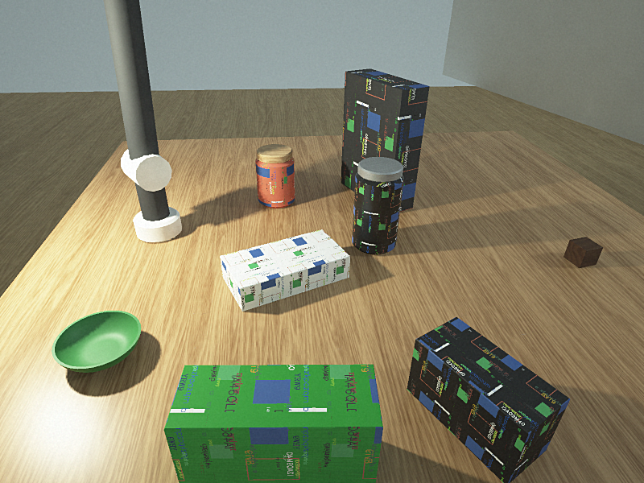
Query: How far is point (350, 248) from where the picture was taken?
A. 298.7cm
B. 148.1cm
C. 73.5cm
Result: C.
Query: Check which of the box located at (283, 268) and point (143, 236) is farther from the camera.
A. point (143, 236)
B. the box located at (283, 268)
Result: A.
Query: Depth estimate for point (272, 402), please.
A. 8.5cm
B. 71.7cm
C. 35.3cm
D. 17.4cm
Result: C.
